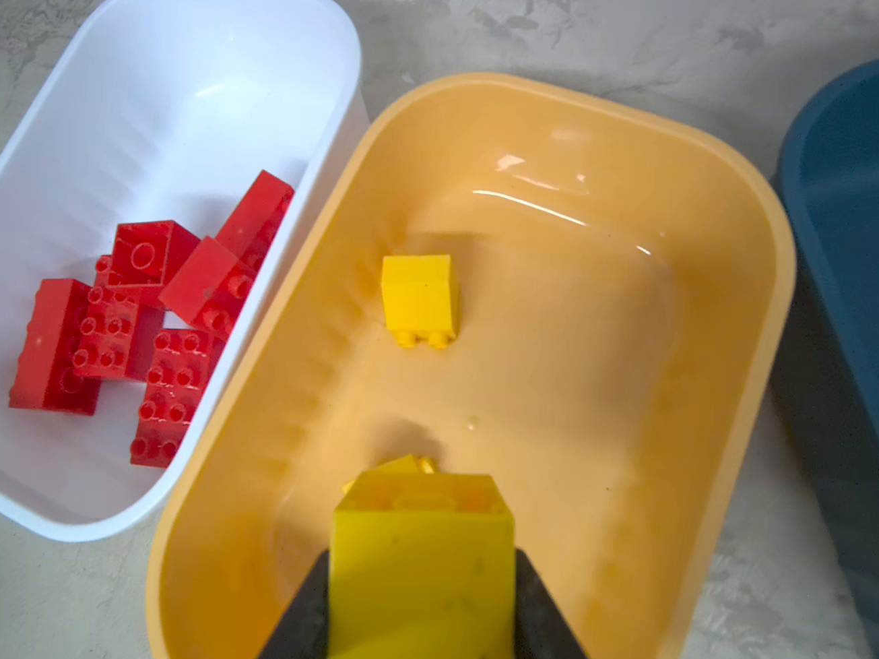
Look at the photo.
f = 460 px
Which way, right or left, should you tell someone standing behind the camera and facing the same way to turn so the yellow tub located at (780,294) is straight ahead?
right
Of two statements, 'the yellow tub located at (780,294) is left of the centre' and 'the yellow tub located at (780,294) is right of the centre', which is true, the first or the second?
the second
